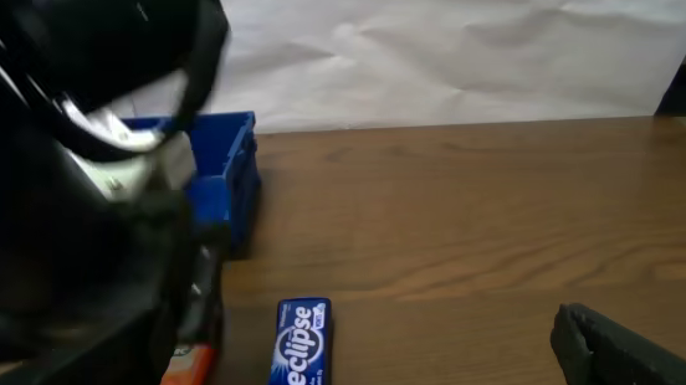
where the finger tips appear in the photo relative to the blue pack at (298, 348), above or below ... above
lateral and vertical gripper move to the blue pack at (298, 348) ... left: 0.05 meters; down: 0.14 meters
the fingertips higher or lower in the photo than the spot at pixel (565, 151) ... lower
